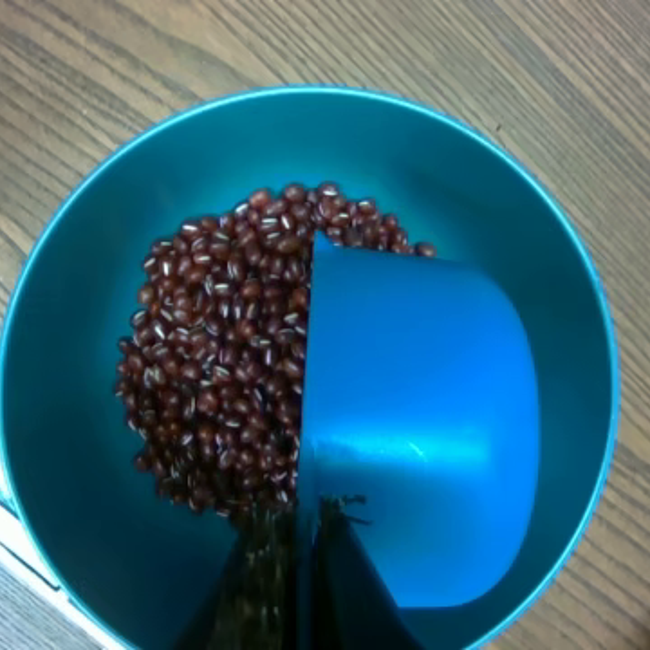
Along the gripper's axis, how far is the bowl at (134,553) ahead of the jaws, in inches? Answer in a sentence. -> The forward offset of the bowl at (134,553) from the gripper's fingertips along the gripper's axis is 2.5in.
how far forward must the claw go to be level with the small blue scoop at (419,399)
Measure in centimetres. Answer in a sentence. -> Along the gripper's pointing direction, the small blue scoop at (419,399) lies ahead of the fingertips by 1.4cm.
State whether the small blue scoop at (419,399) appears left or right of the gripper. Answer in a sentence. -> To grasp the small blue scoop at (419,399), the jaws have to slide right.
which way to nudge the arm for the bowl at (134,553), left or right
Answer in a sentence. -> Relative to the end effector, the bowl at (134,553) falls on the left.
